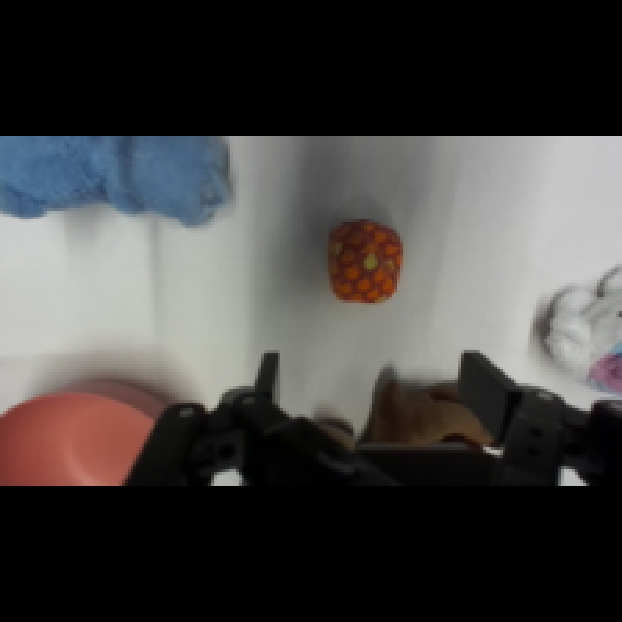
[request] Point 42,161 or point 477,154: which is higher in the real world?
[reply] point 42,161
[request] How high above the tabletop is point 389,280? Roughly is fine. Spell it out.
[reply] five centimetres
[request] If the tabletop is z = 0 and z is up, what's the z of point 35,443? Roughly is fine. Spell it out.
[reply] two centimetres
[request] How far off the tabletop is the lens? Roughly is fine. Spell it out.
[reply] thirty centimetres
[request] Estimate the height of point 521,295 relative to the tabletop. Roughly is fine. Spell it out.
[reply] zero centimetres
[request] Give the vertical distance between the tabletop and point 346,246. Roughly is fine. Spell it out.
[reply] five centimetres
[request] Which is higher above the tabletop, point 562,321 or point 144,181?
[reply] point 144,181
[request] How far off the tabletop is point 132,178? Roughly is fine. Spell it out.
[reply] five centimetres
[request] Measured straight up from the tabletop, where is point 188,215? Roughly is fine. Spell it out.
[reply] four centimetres
